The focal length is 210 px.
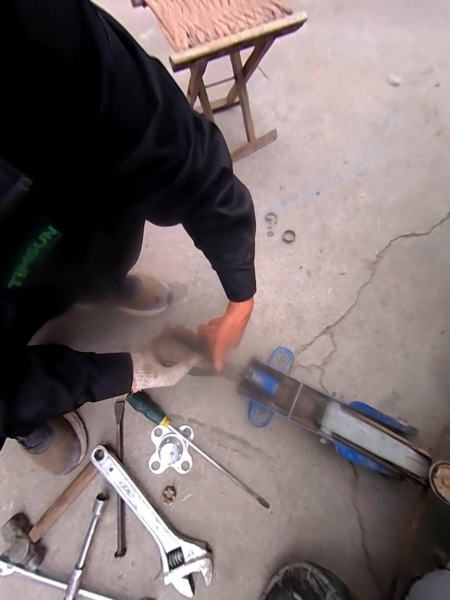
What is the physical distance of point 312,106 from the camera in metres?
0.76

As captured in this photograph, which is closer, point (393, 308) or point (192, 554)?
point (192, 554)

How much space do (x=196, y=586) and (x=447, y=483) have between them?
526 millimetres

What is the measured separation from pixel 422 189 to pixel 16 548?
1396 millimetres

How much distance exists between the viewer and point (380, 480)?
499mm

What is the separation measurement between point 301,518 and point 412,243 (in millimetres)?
788

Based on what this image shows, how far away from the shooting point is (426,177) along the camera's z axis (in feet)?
2.33

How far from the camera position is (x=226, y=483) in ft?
1.61

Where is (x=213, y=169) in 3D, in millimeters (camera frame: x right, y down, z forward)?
(-15, -164, 269)

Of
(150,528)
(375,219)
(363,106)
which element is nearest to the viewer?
(150,528)

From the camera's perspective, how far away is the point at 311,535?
47.0 centimetres

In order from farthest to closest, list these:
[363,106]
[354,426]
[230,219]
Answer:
[363,106], [354,426], [230,219]

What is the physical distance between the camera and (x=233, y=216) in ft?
0.99

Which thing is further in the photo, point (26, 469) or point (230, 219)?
point (26, 469)

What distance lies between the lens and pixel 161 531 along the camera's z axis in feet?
1.49

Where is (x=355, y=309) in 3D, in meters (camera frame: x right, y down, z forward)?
(0.365, 0.027, 0.597)

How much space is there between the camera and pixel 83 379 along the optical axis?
1.108 feet

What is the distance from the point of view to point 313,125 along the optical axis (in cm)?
74.4

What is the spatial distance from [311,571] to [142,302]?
60.9 cm

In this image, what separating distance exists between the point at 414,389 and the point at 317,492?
34.7cm

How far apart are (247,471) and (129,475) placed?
27.1 cm

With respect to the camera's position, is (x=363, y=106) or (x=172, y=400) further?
(x=363, y=106)

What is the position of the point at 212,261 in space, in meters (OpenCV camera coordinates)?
(-0.022, -0.070, 0.390)
